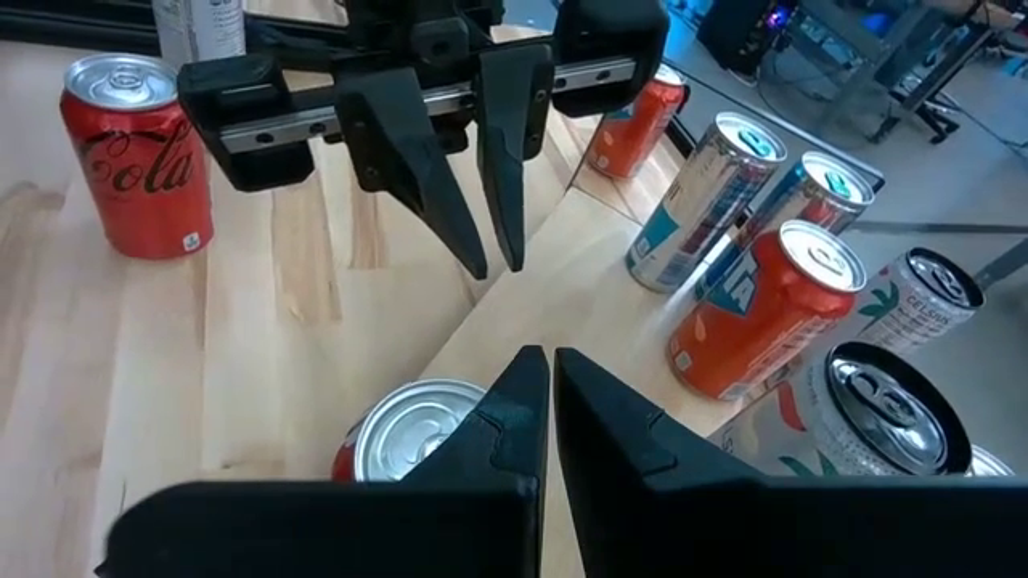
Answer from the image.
> In pixel coordinates with the origin at the top-left and y increasing downward, which has the smaller y value: the white can at (201,32) or the red cola can at (137,143)?
the white can
> Would you be wrong to say the red cola can at (137,143) is in neither the centre nor the right of the picture?
no
> If this photo were turned upside down, would the orange can at (783,294) show up to the right or left of the red cola can at (137,143)?
left
> Measuring how far the orange can at (783,294) is from the white can at (201,32), with the tape's end hooked on the orange can at (783,294), which way does the tape run across the photo: right or left?
left
